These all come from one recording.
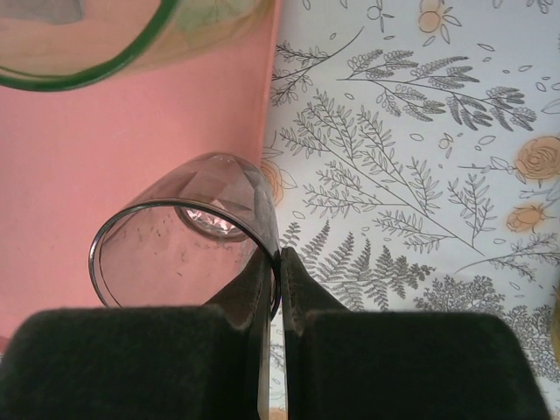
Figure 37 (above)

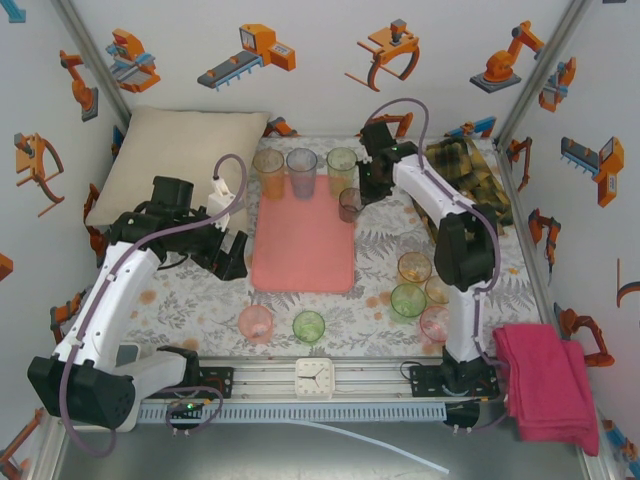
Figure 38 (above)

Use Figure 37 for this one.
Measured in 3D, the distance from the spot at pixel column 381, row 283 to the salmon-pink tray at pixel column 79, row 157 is 23.2 cm.
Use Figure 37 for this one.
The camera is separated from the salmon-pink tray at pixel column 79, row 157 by 23.8 cm.
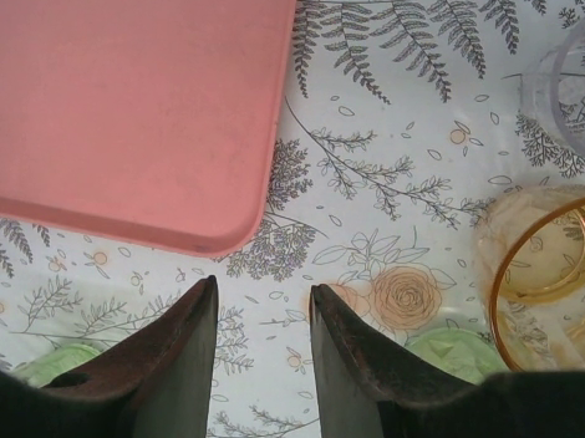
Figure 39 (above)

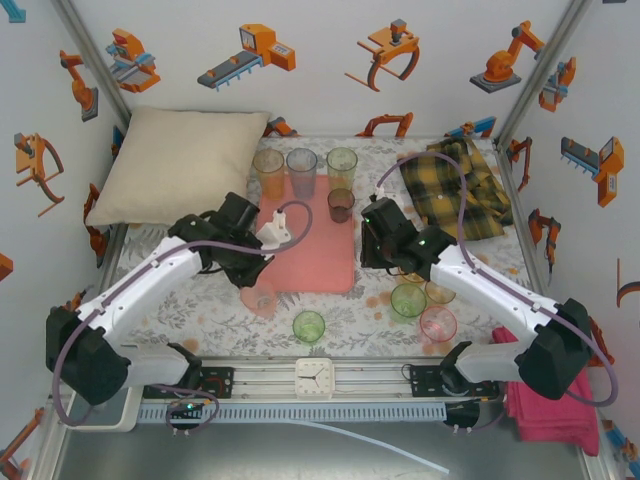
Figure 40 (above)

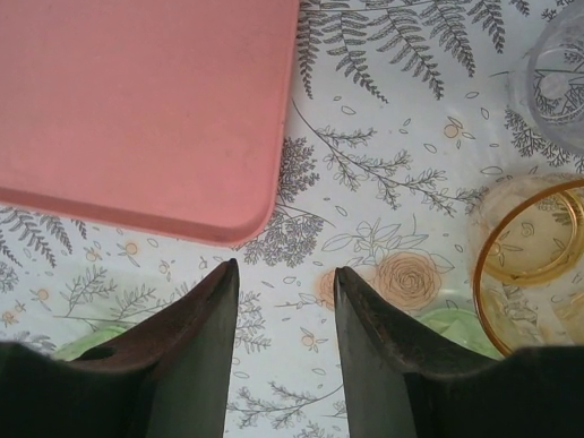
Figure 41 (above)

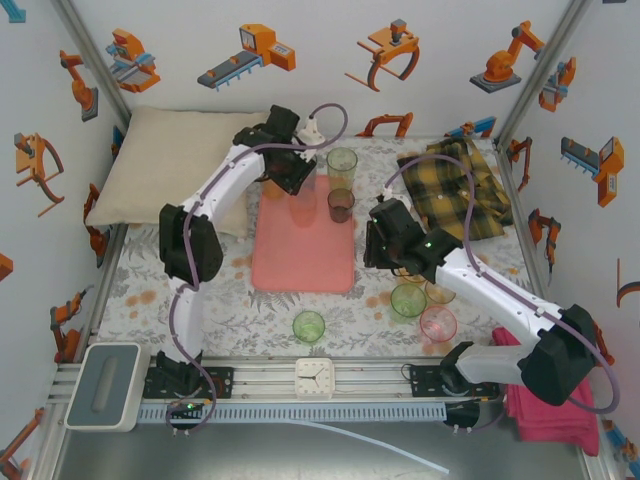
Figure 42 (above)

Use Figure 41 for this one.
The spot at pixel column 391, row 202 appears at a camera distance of 26.4 cm.
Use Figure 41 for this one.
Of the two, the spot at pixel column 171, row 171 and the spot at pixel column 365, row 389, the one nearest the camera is the spot at pixel column 365, row 389.
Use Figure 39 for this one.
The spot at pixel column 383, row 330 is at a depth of 28.5 cm.
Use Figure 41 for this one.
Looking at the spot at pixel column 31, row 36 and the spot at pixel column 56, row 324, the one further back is the spot at pixel column 56, row 324.
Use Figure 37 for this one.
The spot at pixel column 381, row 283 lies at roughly 25.1 cm from the camera.
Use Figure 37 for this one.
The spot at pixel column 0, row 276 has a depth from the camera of 29.9 cm.
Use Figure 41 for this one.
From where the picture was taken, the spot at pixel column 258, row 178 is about 27.4 cm away.
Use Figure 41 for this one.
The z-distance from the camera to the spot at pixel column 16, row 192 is 31.3 cm.
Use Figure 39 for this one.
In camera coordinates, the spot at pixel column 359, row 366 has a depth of 8.2 cm.
